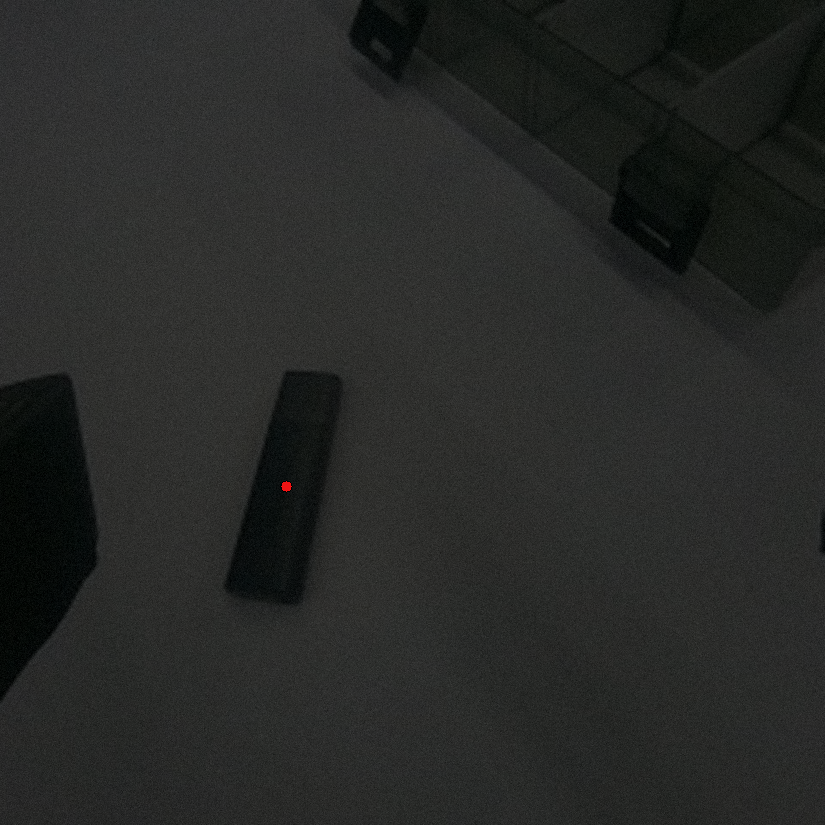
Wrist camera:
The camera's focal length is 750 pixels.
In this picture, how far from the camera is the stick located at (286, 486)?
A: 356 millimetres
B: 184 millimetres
B

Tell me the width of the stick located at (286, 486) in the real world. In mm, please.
17 millimetres.

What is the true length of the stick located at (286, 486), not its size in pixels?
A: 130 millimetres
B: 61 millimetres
B

